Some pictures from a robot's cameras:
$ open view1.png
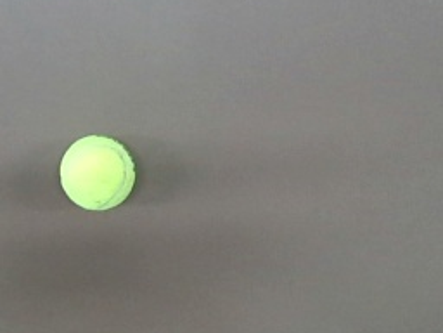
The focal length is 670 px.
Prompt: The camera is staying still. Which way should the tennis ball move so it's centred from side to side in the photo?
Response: right

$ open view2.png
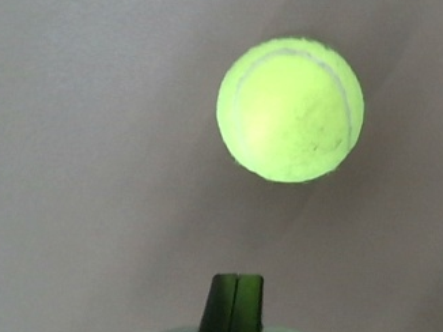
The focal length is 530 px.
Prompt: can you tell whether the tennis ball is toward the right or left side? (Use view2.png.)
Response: right

